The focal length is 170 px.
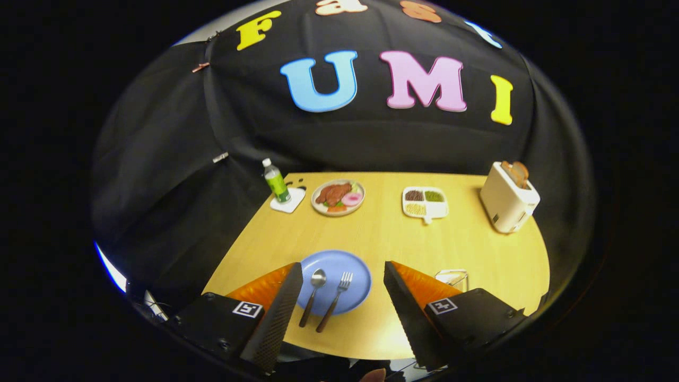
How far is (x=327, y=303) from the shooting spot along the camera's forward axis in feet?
1.093

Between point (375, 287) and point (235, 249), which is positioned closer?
point (375, 287)

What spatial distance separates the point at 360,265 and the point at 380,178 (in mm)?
456

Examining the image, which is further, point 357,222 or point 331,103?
point 331,103

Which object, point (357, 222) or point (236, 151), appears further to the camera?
point (236, 151)

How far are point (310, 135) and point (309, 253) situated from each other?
1.900ft

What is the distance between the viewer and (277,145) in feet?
2.630

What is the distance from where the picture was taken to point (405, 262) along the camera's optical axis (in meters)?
0.407

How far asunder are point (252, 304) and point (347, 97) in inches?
29.08

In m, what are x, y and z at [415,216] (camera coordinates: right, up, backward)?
(0.224, -0.065, -0.514)

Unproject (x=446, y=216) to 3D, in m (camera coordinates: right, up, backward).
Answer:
(0.333, -0.067, -0.494)

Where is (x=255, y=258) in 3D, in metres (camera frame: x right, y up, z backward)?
(-0.281, -0.217, -0.468)

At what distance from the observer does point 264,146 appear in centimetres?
81.6

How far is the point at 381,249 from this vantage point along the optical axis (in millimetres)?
453

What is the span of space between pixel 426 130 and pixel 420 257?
57.2cm

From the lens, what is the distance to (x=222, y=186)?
0.808m

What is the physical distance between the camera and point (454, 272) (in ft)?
1.114

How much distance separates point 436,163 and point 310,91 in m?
0.669

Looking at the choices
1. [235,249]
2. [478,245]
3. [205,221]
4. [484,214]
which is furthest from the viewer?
[205,221]

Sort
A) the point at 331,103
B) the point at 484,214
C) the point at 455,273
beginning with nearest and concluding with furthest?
the point at 455,273 < the point at 484,214 < the point at 331,103

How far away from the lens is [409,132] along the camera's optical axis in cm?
65.2

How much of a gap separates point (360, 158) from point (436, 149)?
1.172 feet

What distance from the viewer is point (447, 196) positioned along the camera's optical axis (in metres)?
0.565
